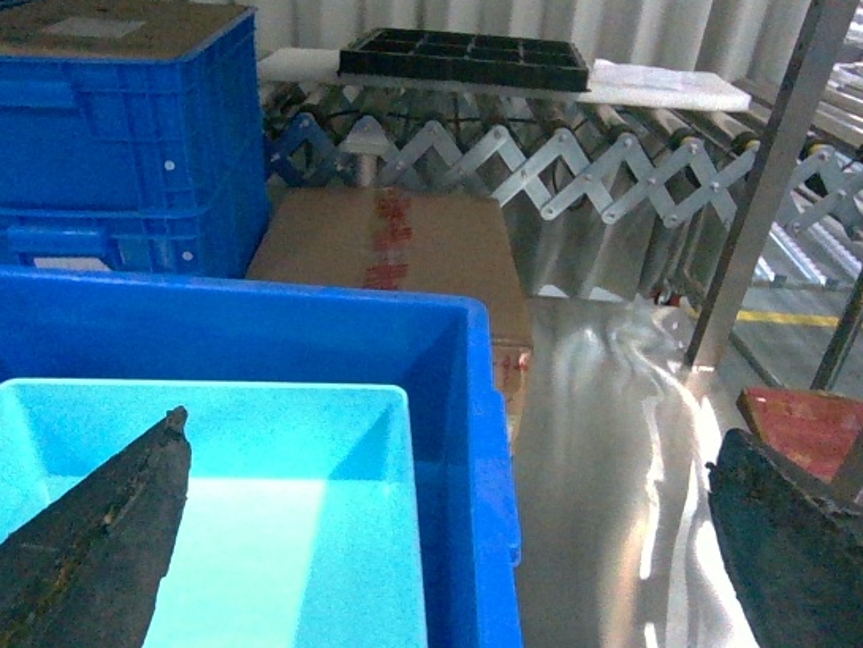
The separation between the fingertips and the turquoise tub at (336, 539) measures 43 cm.
